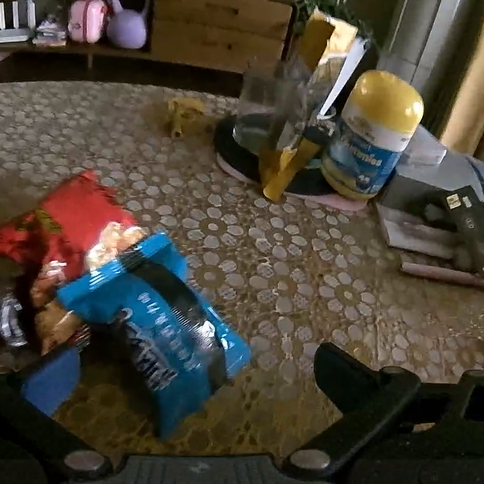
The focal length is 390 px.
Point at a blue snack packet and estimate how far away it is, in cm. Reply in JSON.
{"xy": [186, 354], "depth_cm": 17.2}
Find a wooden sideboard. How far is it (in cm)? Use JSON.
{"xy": [203, 24], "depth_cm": 120.5}
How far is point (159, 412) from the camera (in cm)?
16.7
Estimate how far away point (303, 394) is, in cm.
19.7
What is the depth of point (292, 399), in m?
0.20
